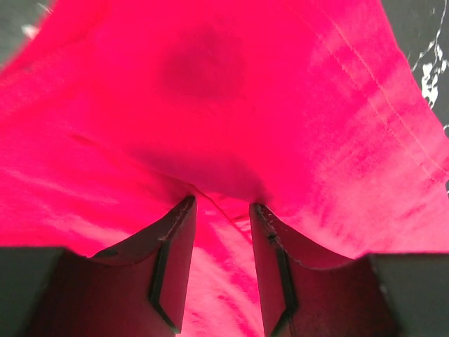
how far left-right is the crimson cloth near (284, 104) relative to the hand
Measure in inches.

right 1.2 inches

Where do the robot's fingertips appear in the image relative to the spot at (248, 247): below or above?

above

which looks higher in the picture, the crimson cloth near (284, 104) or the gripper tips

the crimson cloth near (284, 104)

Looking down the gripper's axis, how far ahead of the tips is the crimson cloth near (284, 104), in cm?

2.9 centimeters

